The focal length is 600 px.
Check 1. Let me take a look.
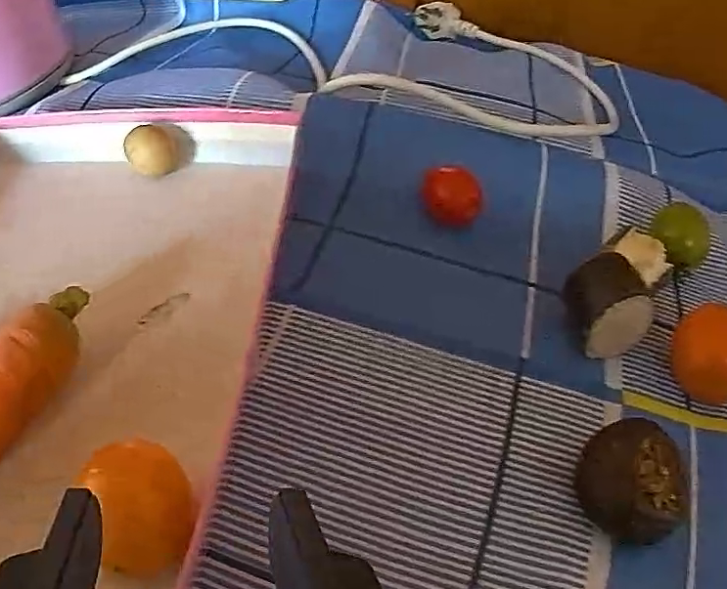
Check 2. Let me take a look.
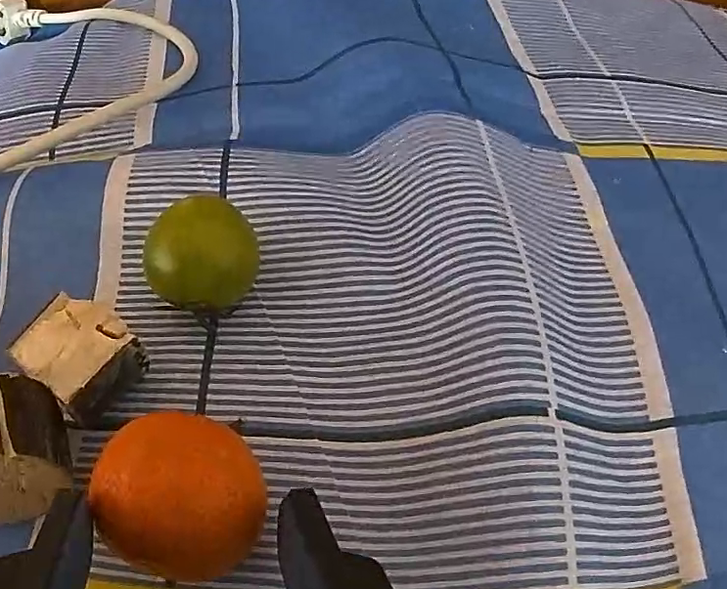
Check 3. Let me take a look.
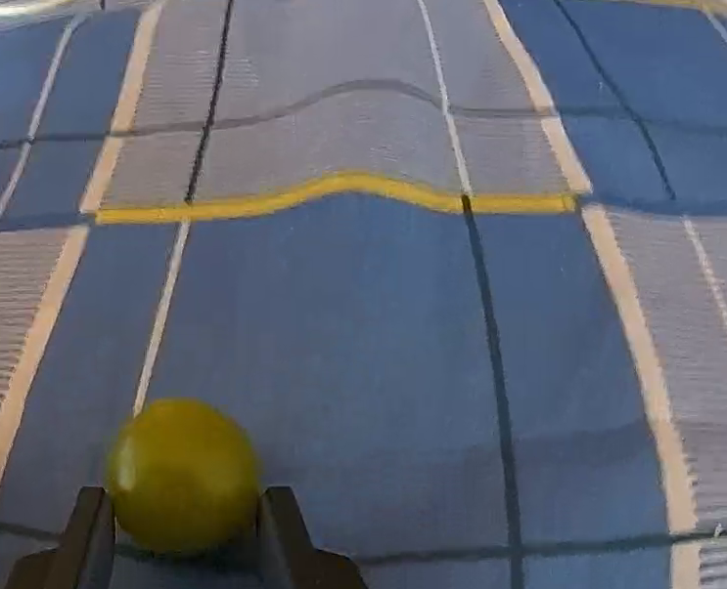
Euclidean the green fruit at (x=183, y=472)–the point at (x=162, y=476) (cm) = 0.4
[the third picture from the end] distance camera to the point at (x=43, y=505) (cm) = 16.4
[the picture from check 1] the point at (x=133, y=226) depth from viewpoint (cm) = 26.3
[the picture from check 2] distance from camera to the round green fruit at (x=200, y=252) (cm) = 15.8
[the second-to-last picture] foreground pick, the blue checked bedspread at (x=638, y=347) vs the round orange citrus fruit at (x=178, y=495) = round orange citrus fruit
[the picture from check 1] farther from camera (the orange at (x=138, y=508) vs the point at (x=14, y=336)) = point at (x=14, y=336)
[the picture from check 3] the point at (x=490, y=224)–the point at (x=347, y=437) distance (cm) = 7.9
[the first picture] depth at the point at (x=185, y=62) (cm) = 37.0
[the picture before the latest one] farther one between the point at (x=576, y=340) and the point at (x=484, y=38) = point at (x=484, y=38)
